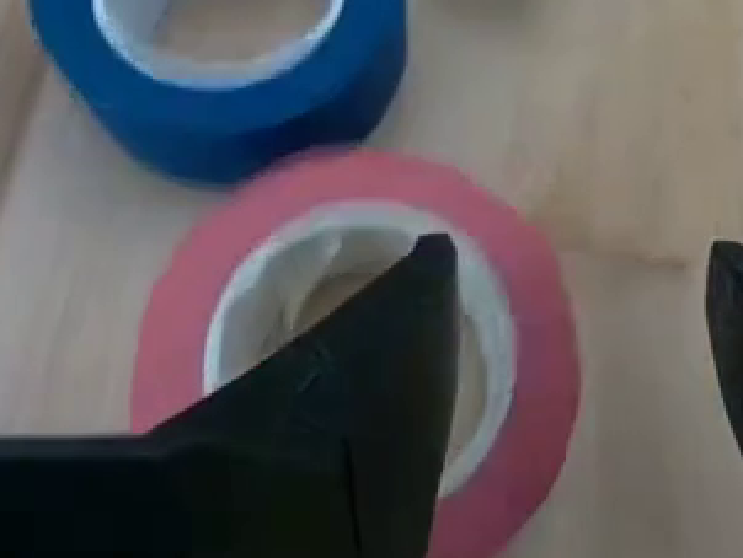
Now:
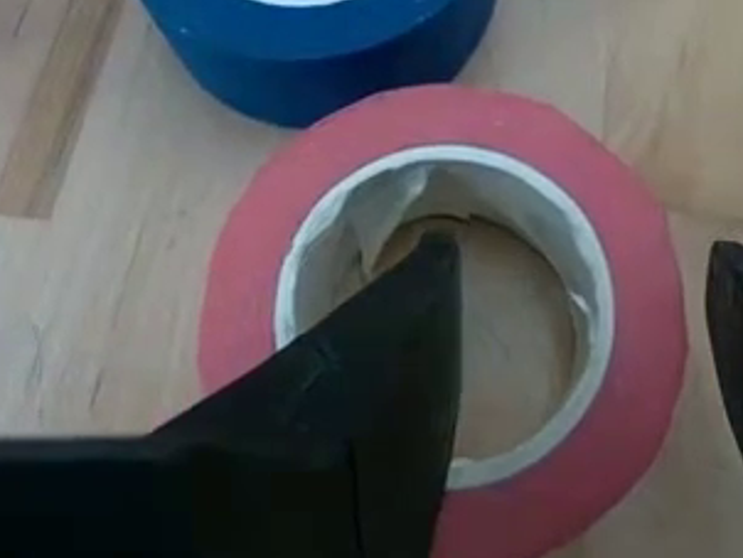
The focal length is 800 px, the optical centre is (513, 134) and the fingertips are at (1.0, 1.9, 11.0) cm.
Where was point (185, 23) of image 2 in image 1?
[108, 98]
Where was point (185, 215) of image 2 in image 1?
[113, 277]
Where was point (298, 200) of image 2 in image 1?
[222, 264]
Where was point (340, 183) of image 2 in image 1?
[261, 246]
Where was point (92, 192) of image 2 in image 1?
[20, 258]
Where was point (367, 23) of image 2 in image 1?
[284, 95]
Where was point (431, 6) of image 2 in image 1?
[344, 76]
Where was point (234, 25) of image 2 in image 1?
[156, 102]
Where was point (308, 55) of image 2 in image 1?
[228, 127]
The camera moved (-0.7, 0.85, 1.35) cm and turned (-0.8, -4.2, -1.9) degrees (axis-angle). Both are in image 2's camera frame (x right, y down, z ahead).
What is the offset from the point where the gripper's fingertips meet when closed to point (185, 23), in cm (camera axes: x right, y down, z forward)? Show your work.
Match in image 1: (108, 98)
Lens distortion: small
Without the rotation = (108, 98) rotated by (0.8, 4.2, 1.9) degrees = (180, 76)
Parallax in y = 76 - 23 = 53 px
Pixels from centre = 76 - 134 = -58 px
Depth = (focal length * move down - pixels from centre * move ahead) / parallax = (800 * 0.85 - (-58) * 1.35) / 53 = (680 - (-78.3)) / 53 = 758.3 / 53 = 14.3 cm
Right of the camera = (x - centre x) * depth / focal length = (185 - 513) * 14.3 / 800 = -5.9 cm
Down from the camera = (y - centre y) * depth / focal length = (23 - 134) * 14.3 / 800 = -2.0 cm
From the fingertips = (right, down, depth) - fingertips = (-5.9, -2.0, 14.3) - (1.0, 1.9, 11.0) = (-6.9, -3.9, 3.3) cm
Would closing now pinch that exact spot? no
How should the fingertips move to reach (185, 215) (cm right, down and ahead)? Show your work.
Match in image 1: (113, 277)
Lens distortion: small
Without the rotation = (113, 277) rotated by (0.8, 4.2, 1.9) degrees = (181, 249)
Parallax in y = 249 - 215 = 34 px
Pixels from centre = 249 - 134 = 115 px
Depth = (focal length * move down - pixels from centre * move ahead) / parallax = (800 * 0.85 - 115 * 1.35) / 34 = (680 - 155.25) / 34 = 524.75 / 34 = 15.4 cm
Right of the camera = (x - centre x) * depth / focal length = (185 - 513) * 15.4 / 800 = -6.3 cm
Down from the camera = (y - centre y) * depth / focal length = (215 - 134) * 15.4 / 800 = 1.6 cm
From the fingertips = (right, down, depth) - fingertips = (-6.3, 1.6, 15.4) - (1.0, 1.9, 11.0) = (-7.3, -0.3, 4.4) cm
Would closing now pinch that exact spot? no
